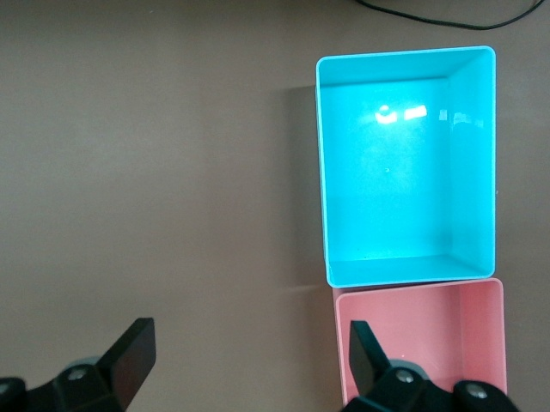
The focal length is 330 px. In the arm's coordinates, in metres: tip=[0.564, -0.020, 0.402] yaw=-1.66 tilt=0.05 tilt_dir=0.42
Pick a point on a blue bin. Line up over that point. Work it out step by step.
Blue bin: at (322, 172)
Where the gripper would land: (274, 225)
Error right in the picture ≈ 0.072 m
Error up in the picture ≈ 0.087 m
Picture right, in the arm's axes = (cos(yaw), sin(yaw)) = (cos(-1.66), sin(-1.66)) = (-0.089, -0.996)
Picture up, in the arm's axes = (-sin(yaw), cos(yaw)) = (0.996, -0.089)
Move = error right × picture right + error up × picture up = 0.072 × (-0.089, -0.996) + 0.087 × (0.996, -0.089) = (0.080, -0.079) m
New position = tip + move = (0.564, -0.020) + (0.080, -0.079) = (0.644, -0.099) m
Length of the move = √(0.080² + (-0.079)²) = 0.112 m
Lined up before the move (within 0.02 m)? 0.112 ≥ 0.02, so no
